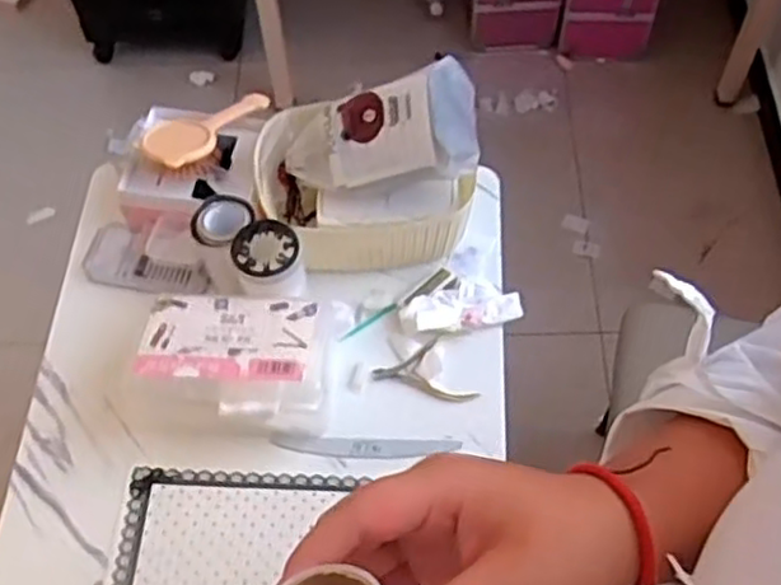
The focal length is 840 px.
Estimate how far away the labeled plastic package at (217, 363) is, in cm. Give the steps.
Edge pixels: (133, 358), (329, 367)
True size ≈ 17.2 cm
Size in the image = √((329 − 133)² + (367 − 358)²) = 196 px
Distance = focal length × true size / size in the image = 840 × 17.2 / 196 = 73.7 cm
